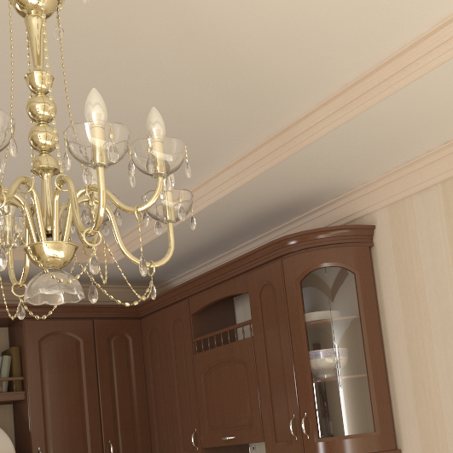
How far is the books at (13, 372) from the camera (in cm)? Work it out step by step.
Edges: (11, 346), (16, 391)
Real size: about 25.7 cm
Size in the image = sqrt((16 - 11)^2 + (391 - 346)^2) = 45 px
Focal length: about 760 px
Depth = focal length * real size / size in the image = 760 * 25.7 / 45 = 434.0 cm
